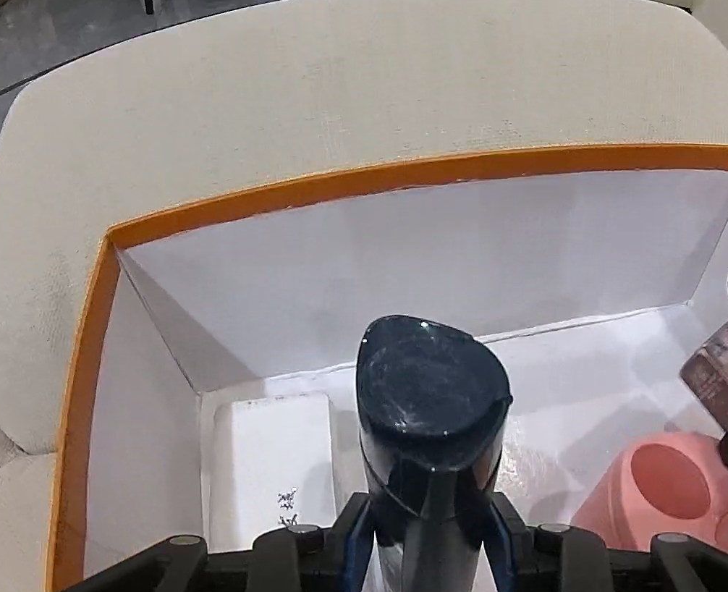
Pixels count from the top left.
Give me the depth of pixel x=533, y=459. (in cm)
22.3
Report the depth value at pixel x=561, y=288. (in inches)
9.9
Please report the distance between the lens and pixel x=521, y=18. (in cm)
33.5
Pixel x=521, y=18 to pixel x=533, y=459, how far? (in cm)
29.4
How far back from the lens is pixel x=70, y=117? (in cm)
30.6
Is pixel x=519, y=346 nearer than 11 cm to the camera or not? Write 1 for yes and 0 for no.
0
